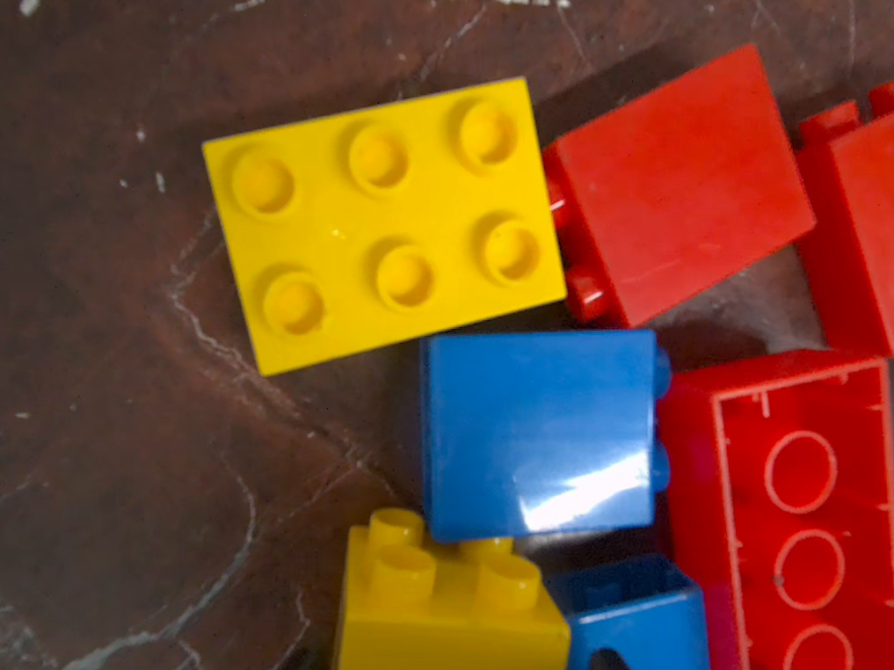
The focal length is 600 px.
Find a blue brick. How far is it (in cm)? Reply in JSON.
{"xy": [574, 491], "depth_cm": 9.9}
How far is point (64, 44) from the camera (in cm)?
9.6
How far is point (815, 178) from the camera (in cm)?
10.7
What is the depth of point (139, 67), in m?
0.098
